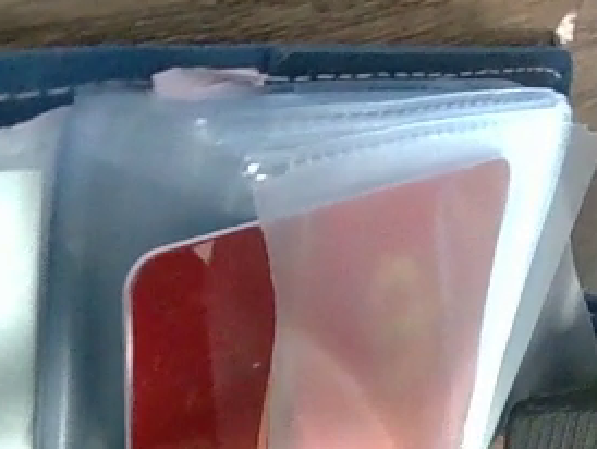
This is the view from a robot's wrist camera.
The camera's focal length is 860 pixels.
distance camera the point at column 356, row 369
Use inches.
3.6 in
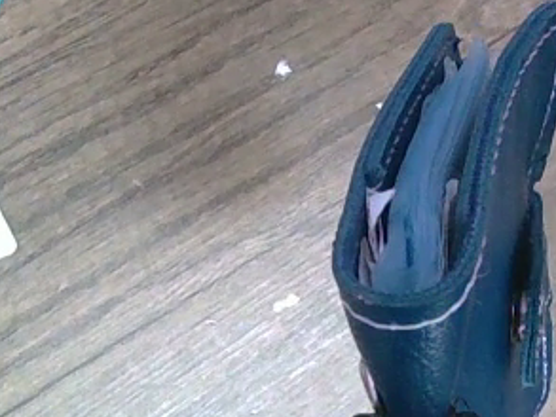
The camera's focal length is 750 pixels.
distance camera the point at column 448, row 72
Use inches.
4.2 in
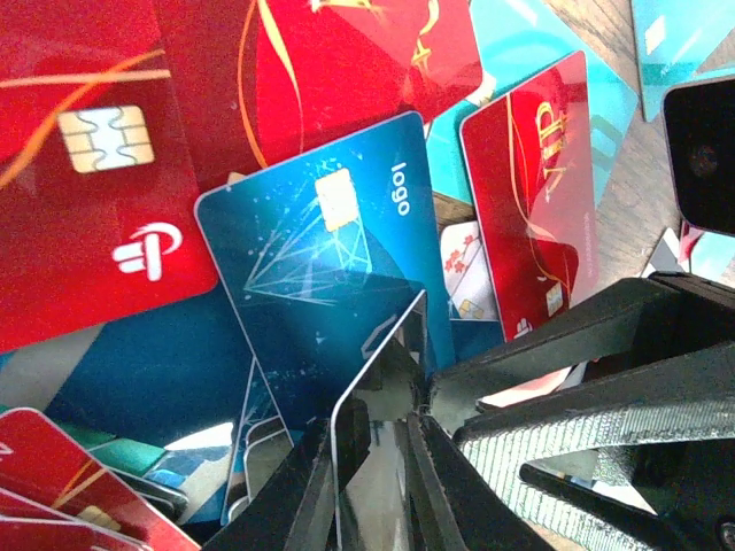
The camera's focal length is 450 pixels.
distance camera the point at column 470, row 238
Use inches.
4.8 in
